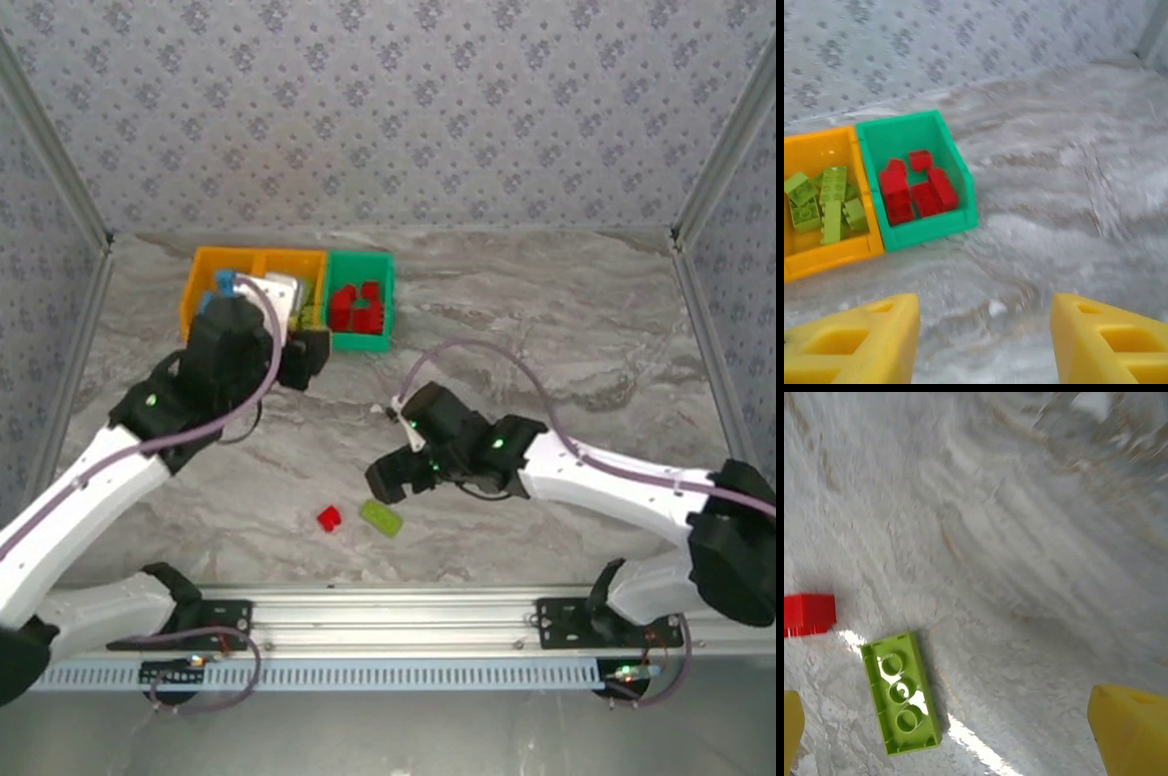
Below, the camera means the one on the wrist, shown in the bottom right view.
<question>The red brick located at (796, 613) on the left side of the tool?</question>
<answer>yes</answer>
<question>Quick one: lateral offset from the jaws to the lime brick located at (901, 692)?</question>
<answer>left 2.4 cm</answer>
